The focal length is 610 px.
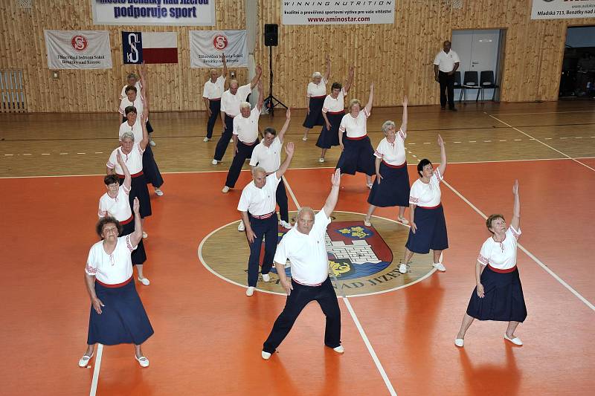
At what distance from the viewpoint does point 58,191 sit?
44.8 feet

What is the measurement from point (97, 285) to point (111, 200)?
1.95 metres

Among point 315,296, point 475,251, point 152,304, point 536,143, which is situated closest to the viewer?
point 315,296

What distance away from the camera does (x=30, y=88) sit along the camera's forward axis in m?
21.8

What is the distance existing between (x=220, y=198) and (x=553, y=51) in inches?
659

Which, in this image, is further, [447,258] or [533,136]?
[533,136]

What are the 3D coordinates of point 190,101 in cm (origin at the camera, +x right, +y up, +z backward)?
(-400, 360, -2272)

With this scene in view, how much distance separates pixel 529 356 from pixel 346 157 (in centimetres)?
660

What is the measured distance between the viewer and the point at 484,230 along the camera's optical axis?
37.8 ft

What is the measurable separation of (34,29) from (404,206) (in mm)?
15914

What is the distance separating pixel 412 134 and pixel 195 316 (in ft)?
40.5

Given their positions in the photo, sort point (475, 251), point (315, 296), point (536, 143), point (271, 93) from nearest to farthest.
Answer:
point (315, 296), point (475, 251), point (536, 143), point (271, 93)

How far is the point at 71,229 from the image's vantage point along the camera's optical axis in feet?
38.1

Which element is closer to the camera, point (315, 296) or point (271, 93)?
point (315, 296)

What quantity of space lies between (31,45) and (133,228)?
15.1m

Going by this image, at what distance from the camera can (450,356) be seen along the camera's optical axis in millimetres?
7578

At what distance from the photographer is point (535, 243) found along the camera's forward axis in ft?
35.9

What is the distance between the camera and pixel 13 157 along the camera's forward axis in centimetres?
1638

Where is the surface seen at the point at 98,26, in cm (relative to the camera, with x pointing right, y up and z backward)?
(-699, 604, -2145)

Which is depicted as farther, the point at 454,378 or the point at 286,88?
the point at 286,88

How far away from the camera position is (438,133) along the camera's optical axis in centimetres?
1942

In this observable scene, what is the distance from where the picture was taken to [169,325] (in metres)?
8.28

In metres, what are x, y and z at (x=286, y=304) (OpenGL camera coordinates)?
(-0.13, -1.25, -7.18)
